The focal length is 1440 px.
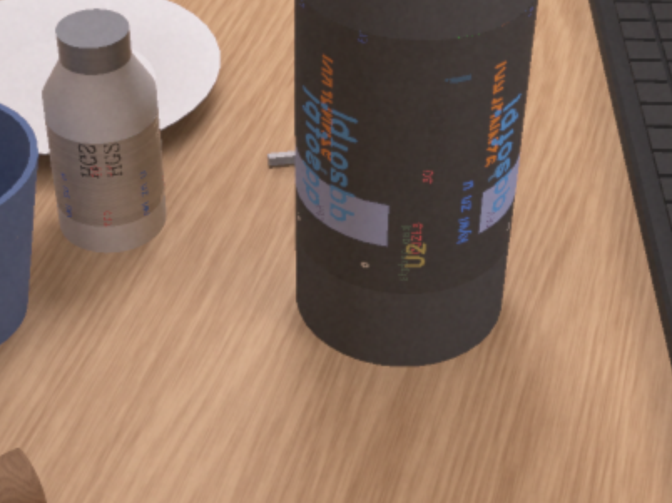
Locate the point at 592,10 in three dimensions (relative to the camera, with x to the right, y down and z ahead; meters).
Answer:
(0.139, -0.131, 0.781)

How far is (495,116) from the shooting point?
1.685 feet

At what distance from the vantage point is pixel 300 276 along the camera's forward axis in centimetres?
59.0

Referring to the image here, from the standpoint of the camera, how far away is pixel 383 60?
1.600 ft

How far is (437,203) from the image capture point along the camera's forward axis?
0.527 m

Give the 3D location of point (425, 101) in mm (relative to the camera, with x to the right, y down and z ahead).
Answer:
(31, -52, 496)

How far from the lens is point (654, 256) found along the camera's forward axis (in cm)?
61.7

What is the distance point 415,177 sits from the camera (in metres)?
0.518

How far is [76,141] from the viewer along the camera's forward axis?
23.38 inches

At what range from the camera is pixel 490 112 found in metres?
0.510

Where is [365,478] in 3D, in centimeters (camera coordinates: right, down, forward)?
(1.1, 8.4, 53.8)

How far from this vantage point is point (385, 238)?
53.8 centimetres
